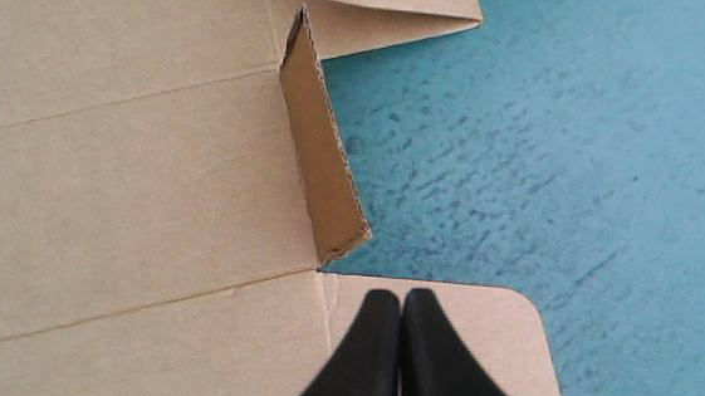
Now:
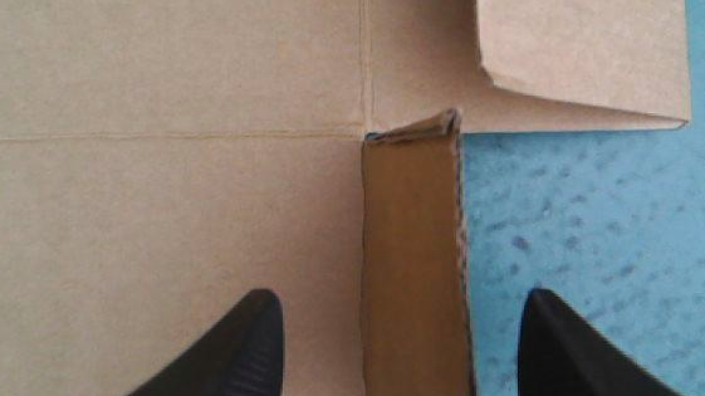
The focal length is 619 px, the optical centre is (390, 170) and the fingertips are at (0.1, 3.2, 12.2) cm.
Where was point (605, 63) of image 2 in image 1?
out of view
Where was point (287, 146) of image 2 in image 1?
[230, 85]
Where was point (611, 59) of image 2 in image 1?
out of view
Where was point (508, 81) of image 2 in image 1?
out of view
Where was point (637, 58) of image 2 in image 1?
out of view
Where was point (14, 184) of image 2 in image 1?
[56, 143]
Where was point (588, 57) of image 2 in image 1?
out of view
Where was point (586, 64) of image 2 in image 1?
out of view
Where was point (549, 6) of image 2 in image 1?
out of view
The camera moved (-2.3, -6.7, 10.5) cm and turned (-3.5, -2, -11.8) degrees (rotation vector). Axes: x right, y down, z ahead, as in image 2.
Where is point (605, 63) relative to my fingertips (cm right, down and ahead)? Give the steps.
In image 1: out of view, so can't triangulate
Depth ~ 16.9 cm
Right of the camera = (x - centre x) * depth / focal length = (605 - 390) * 16.9 / 619 = 5.9 cm
Down from the camera = (y - centre y) * depth / focal length = (63 - 170) * 16.9 / 619 = -2.9 cm
Offset = (right, down, depth) - fingertips = (5.9, -2.9, 16.9) - (0.1, 3.2, 12.2) = (5.8, -6.1, 4.7) cm
Between the fingers? no
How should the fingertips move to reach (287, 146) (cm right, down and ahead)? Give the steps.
In image 1: (230, 85)
Lens distortion: small
Without the rotation = (230, 85) rotated by (3.5, 2, 11.8) degrees = (276, 18)
Shift in y = 18 - 146 = -128 px
Pixels from centre = 18 - 170 = -152 px
Depth = (focal length * move down - pixels from centre * move ahead) / shift = (619 * (-6.7) - (-152) * 10.5) / (-128) = (-4147.3 - (-1596)) / (-128) = -2551.3 / (-128) = 19.9 cm
Right of the camera = (x - centre x) * depth / focal length = (287 - 390) * 19.9 / 619 = -3.3 cm
Down from the camera = (y - centre y) * depth / focal length = (146 - 170) * 19.9 / 619 = -0.8 cm
Offset = (right, down, depth) - fingertips = (-3.3, -0.8, 19.9) - (0.1, 3.2, 12.2) = (-3.4, -4.0, 7.7) cm
Between the fingers? no
